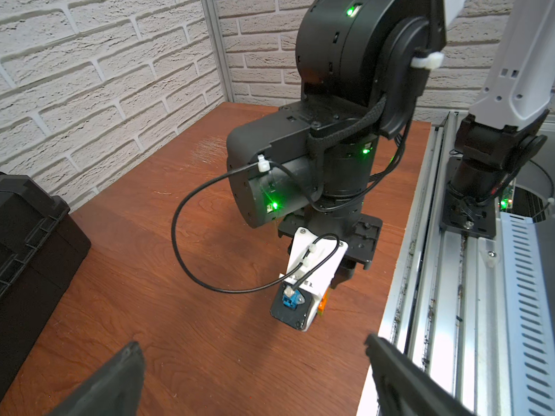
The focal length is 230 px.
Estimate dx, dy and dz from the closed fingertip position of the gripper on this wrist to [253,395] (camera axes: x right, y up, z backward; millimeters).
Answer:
(-21, -157, -179)

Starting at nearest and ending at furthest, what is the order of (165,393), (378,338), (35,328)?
(378,338), (165,393), (35,328)

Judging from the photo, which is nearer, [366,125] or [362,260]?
[366,125]

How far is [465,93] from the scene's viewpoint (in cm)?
61.9

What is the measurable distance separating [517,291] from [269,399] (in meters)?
0.354

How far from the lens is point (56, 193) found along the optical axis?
1.683 feet

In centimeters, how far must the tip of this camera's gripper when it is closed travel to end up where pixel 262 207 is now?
9.6

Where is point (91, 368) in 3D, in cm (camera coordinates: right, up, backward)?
(-26.4, -21.3, -30.2)

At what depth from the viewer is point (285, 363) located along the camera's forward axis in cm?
29.2

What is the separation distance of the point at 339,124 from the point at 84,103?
0.645m

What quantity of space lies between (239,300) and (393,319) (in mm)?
216

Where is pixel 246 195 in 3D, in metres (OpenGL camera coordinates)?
(-0.024, 0.009, -0.178)

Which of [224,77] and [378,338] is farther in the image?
[224,77]

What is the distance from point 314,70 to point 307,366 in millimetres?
302

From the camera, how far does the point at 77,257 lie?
0.413 metres

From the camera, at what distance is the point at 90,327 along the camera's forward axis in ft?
1.121

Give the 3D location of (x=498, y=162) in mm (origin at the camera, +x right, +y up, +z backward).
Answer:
(323, 63, -373)

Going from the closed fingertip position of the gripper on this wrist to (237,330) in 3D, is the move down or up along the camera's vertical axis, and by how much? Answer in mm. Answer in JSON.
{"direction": "down", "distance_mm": 110}

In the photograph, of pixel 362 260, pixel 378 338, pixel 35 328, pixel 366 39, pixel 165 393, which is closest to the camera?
pixel 378 338

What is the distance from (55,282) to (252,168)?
440 mm

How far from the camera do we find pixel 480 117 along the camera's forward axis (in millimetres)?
361

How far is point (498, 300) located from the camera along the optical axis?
1.082 ft

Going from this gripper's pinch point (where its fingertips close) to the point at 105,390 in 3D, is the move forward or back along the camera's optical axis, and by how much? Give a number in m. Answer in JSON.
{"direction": "back", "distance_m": 0.030}

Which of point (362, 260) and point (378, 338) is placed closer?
point (378, 338)

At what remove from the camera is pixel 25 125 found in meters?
0.444

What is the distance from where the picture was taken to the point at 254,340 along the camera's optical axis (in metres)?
0.312

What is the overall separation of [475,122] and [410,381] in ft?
1.390
